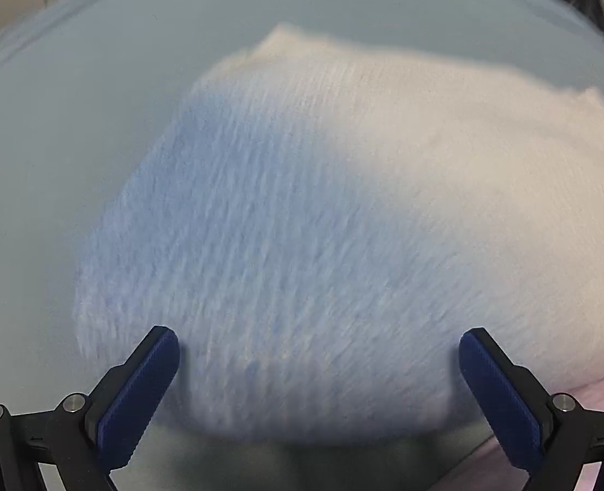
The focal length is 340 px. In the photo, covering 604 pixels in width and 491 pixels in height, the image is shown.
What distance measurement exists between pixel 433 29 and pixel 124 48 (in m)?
0.404

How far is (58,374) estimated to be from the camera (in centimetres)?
17.6

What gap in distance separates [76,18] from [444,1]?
65.3 cm

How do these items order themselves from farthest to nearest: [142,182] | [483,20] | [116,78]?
1. [483,20]
2. [116,78]
3. [142,182]

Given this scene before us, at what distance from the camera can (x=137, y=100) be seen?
0.942ft

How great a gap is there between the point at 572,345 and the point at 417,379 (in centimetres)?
8.2

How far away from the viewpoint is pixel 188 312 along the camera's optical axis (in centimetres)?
12.8

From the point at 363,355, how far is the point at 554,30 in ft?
2.446

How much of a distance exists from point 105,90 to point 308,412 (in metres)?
0.368

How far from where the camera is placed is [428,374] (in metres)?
0.117

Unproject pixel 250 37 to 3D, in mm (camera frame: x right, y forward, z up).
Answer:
(-63, 332, 238)

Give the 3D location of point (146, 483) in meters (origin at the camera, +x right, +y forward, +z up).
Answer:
(-0.095, 0.148, -0.142)

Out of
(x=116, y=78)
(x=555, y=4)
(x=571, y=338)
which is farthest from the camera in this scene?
(x=555, y=4)

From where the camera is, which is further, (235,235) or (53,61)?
(53,61)

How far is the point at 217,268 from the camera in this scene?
135 millimetres

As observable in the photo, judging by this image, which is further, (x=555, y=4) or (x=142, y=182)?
(x=555, y=4)

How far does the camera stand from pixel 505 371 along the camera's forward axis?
85mm

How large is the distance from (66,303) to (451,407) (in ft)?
0.804

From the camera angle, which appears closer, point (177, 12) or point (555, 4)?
point (177, 12)

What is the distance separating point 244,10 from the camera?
1.213 ft

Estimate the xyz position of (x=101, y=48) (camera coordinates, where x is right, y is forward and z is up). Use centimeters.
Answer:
(-27.9, 34.2, 26.2)

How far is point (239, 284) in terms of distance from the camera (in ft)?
0.435

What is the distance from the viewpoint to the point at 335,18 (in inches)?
13.56
